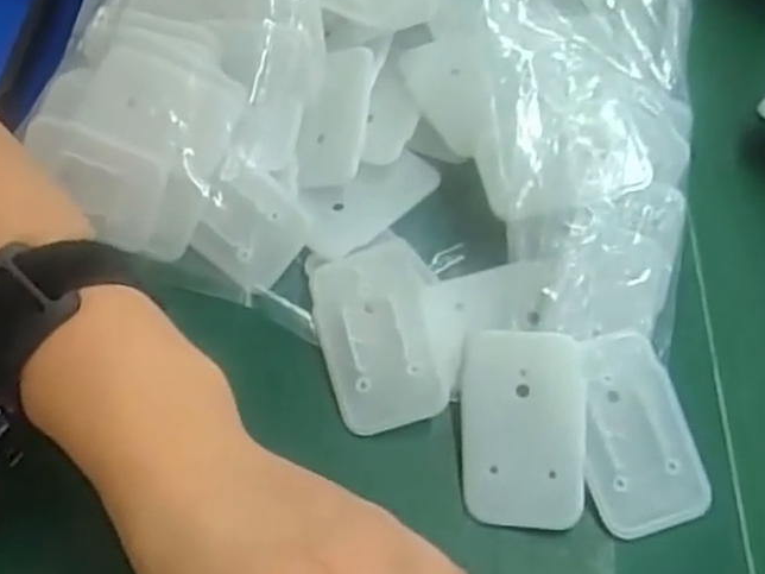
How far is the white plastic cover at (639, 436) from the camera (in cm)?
30.5
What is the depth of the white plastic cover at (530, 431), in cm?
30.6
